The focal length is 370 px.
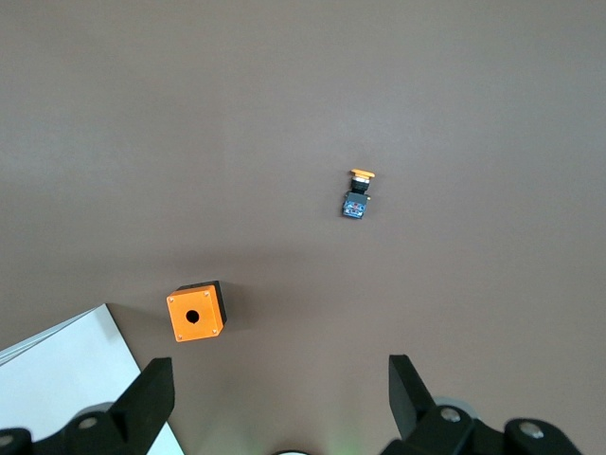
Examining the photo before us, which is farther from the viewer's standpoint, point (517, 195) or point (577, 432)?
point (577, 432)

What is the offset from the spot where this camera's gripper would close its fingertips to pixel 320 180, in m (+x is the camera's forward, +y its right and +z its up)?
(0.454, 0.037, 0.141)

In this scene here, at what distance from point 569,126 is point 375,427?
0.623 m

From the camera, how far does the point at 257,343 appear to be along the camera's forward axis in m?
0.659

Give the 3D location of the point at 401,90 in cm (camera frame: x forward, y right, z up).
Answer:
(59.6, 15.6, 22.6)

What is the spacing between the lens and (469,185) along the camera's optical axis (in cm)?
61.3

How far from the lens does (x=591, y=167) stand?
604mm

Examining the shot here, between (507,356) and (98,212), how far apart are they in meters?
0.768

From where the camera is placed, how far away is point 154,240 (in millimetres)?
639

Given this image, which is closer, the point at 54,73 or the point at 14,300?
the point at 54,73

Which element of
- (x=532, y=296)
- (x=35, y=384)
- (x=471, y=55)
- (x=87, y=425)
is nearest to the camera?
(x=87, y=425)

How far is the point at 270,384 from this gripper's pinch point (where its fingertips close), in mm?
555

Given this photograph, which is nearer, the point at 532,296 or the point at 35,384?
the point at 35,384

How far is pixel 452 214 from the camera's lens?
620 millimetres

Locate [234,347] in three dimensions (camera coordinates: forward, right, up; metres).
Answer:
(0.661, -0.128, -0.214)

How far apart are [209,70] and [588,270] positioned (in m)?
0.727

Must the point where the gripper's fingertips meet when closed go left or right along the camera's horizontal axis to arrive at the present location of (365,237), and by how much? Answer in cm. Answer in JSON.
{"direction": "right", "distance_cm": 11.3}

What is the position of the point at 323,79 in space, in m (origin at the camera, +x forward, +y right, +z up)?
(0.596, 0.030, 0.244)

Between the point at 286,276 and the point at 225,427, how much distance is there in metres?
0.314

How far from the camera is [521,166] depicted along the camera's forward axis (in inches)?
23.89

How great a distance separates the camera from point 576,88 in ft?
1.932

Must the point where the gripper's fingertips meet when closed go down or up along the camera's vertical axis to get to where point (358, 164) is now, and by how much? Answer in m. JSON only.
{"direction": "up", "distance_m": 0.168}

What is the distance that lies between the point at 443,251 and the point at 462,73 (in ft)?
0.965

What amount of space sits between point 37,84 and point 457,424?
2.513 ft

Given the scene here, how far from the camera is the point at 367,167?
2.012 ft

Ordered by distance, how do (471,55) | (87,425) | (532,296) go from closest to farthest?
(87,425) < (471,55) < (532,296)

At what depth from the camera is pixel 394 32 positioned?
22.99 inches
